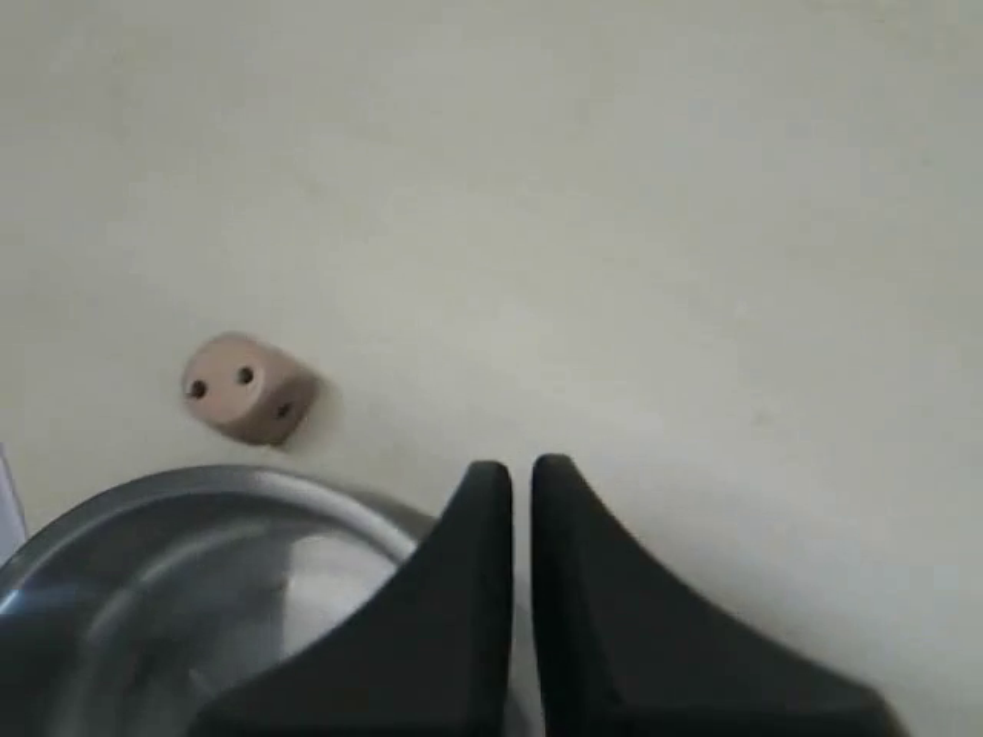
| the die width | 0.039 meters |
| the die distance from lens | 0.230 meters |
